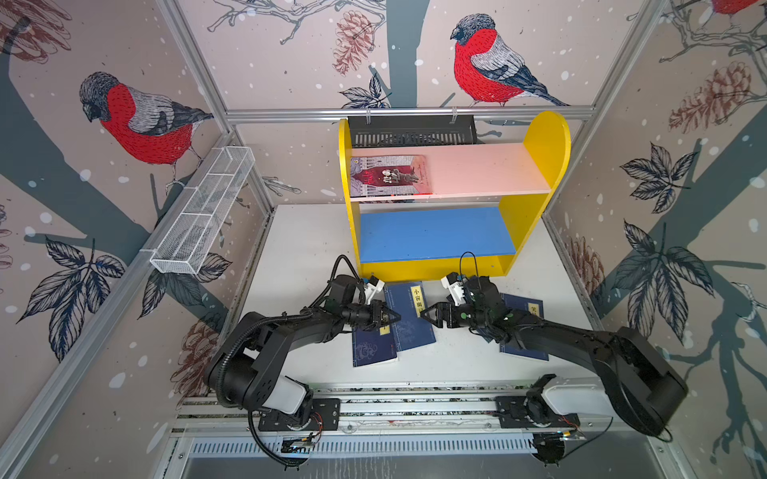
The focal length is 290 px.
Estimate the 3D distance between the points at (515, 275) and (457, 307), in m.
0.368
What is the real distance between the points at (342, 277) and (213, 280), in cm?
44.8
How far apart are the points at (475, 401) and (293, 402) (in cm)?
47.2
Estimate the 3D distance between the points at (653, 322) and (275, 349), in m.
0.904
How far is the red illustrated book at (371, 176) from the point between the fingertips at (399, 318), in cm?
41.2
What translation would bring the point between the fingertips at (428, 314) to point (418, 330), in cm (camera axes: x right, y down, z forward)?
-3.0, 4.5, 0.1
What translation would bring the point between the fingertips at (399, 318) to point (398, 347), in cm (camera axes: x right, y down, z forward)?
-0.3, 6.4, -4.3
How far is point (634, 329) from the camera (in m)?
0.808
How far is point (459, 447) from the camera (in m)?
0.703
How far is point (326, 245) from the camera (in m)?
1.100
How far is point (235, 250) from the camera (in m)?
1.126
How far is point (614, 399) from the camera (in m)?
0.446
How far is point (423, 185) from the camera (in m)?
0.704
